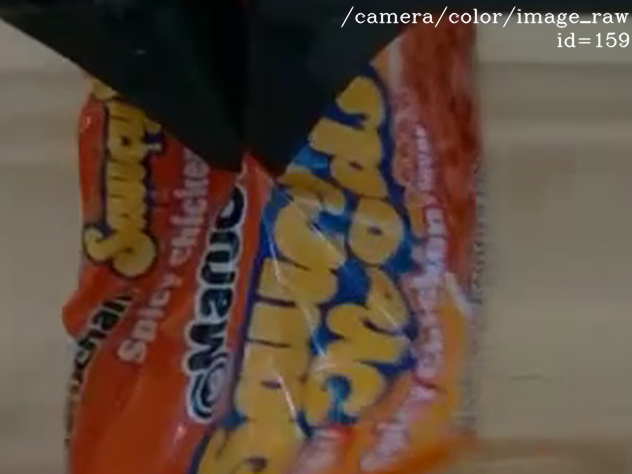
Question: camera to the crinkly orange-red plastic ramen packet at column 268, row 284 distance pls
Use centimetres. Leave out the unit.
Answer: 10.7

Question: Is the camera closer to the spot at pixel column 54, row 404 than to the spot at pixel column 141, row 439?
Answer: no

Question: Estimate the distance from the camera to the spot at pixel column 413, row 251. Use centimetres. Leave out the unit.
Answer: 11.6

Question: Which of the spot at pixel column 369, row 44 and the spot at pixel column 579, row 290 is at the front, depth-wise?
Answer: spot at pixel column 369, row 44

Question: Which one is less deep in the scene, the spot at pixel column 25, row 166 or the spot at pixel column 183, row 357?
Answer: spot at pixel column 183, row 357

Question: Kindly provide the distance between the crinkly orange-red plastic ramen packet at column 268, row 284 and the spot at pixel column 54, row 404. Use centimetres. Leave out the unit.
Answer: 10.8

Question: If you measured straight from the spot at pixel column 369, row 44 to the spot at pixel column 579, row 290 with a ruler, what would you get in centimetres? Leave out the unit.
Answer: 15.2

